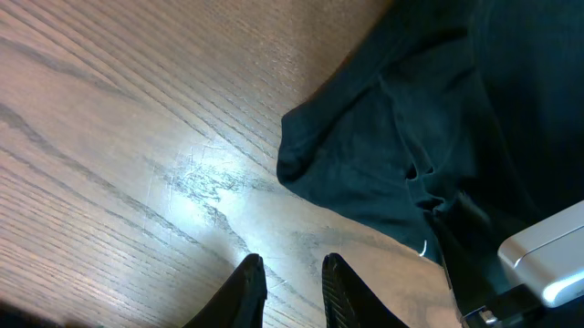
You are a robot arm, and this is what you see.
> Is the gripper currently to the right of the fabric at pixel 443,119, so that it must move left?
no
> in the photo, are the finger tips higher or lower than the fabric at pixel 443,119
lower
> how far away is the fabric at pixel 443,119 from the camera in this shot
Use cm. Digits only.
20.9
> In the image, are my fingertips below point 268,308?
no
